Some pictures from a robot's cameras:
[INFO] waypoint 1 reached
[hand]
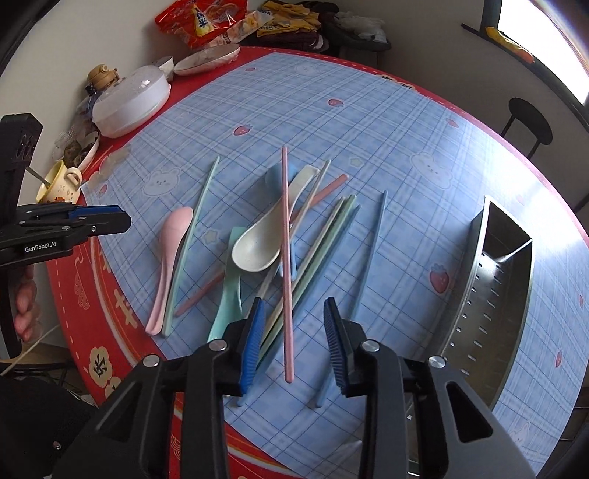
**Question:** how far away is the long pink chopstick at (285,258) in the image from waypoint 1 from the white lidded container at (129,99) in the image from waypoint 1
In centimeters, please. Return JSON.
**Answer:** {"value_cm": 46.4}

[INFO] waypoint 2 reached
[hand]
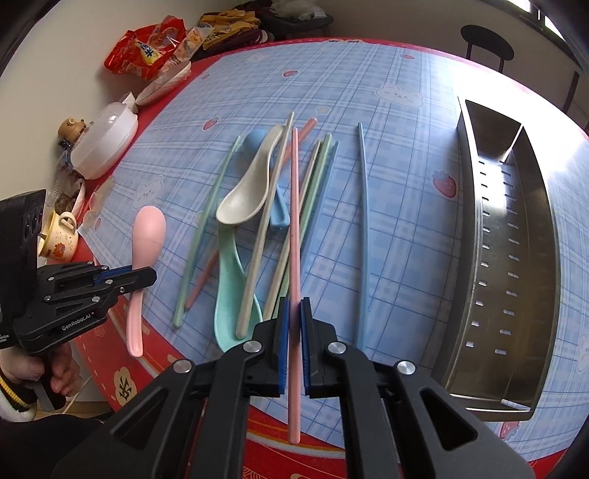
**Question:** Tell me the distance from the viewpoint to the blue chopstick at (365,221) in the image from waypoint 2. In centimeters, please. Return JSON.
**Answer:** {"value_cm": 17.5}

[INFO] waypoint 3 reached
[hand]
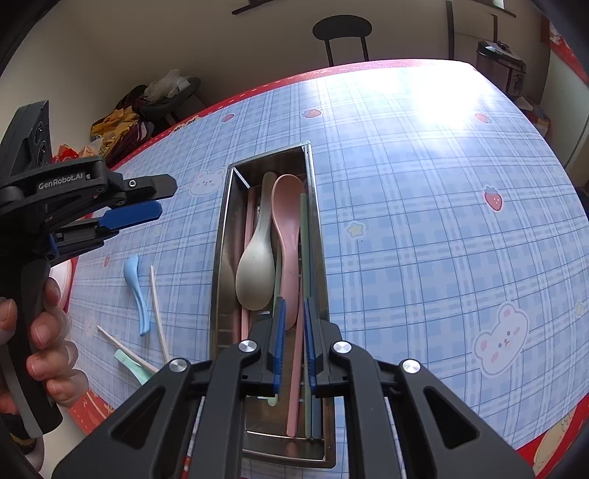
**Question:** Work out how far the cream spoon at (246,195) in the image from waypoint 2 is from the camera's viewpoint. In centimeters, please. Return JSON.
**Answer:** {"value_cm": 18.5}

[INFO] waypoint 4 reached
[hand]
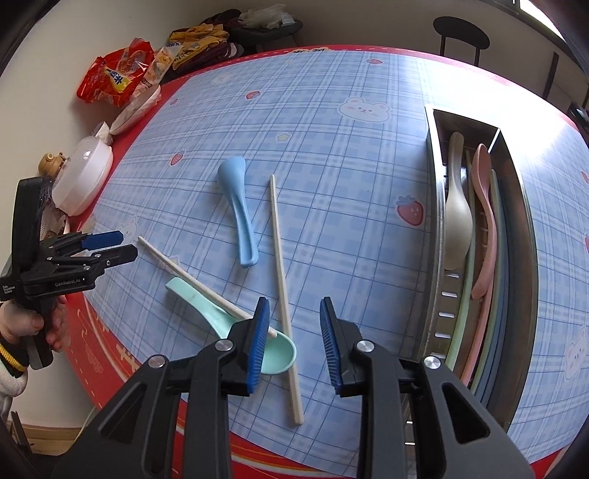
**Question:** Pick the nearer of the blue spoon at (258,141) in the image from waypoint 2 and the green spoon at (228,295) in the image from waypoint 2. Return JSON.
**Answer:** {"value": "green spoon"}

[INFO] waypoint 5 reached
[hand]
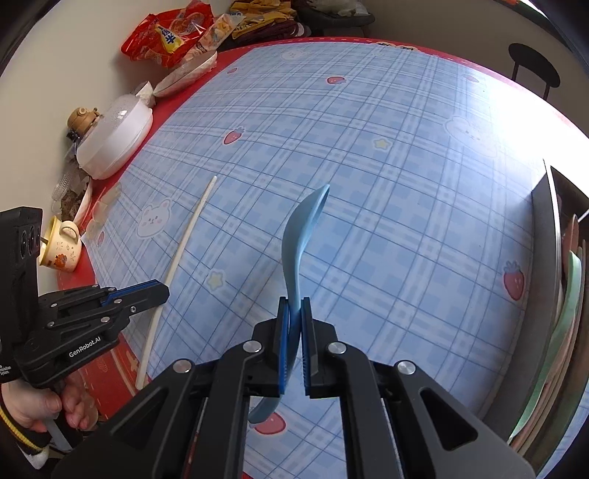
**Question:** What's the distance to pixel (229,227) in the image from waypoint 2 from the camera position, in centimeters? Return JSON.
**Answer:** {"value_cm": 18.5}

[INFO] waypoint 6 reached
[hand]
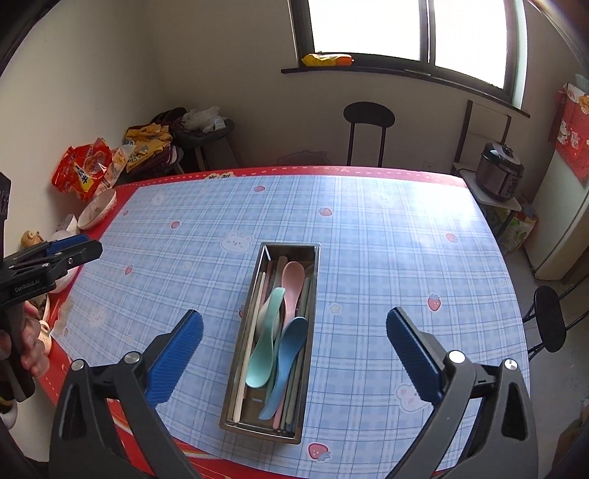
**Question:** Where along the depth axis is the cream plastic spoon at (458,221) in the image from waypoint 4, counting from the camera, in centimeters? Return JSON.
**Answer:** {"value_cm": 13.7}

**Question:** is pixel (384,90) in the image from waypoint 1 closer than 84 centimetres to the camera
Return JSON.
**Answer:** {"value": true}

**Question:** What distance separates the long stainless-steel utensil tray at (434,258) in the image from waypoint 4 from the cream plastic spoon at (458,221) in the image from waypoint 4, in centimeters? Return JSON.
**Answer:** {"value_cm": 4.6}

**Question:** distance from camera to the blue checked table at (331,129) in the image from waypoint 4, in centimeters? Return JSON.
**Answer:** {"value_cm": 23.4}

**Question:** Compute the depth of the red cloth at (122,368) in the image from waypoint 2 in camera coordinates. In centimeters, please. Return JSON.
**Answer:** {"value_cm": 18.2}

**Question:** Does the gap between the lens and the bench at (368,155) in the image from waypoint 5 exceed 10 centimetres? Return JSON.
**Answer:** {"value": true}

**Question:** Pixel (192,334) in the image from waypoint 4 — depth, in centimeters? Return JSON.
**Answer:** {"value_cm": 18.6}

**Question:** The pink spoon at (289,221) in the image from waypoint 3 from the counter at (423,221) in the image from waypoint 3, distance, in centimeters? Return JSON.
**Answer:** {"value_cm": 12.9}

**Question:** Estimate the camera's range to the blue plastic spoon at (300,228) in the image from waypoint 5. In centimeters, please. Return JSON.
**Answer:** {"value_cm": 12.5}

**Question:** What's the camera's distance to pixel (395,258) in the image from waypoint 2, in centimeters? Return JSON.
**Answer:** {"value_cm": 15.9}

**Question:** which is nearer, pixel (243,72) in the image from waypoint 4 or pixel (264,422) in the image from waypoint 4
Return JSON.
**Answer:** {"value": "pixel (264,422) in the image from waypoint 4"}

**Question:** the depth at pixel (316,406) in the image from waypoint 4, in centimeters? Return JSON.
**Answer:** {"value_cm": 13.8}

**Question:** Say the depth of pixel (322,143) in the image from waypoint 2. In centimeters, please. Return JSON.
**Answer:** {"value_cm": 21.9}

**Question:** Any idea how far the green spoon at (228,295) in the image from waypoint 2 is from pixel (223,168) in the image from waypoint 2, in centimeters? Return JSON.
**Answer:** {"value_cm": 14.7}

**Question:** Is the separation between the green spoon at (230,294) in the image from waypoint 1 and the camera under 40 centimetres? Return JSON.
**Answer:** {"value": true}

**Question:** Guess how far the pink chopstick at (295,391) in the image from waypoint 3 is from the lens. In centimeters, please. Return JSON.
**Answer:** {"value_cm": 15.8}

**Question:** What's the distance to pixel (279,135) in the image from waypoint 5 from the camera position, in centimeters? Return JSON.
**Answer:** {"value_cm": 22.6}

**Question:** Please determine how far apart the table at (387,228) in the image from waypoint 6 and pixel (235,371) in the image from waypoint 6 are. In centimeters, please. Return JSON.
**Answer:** {"value_cm": 35.7}

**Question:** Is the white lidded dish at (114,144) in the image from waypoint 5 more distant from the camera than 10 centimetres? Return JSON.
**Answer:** {"value": true}

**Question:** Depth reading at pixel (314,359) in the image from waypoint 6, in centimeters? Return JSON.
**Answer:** {"value_cm": 28.0}

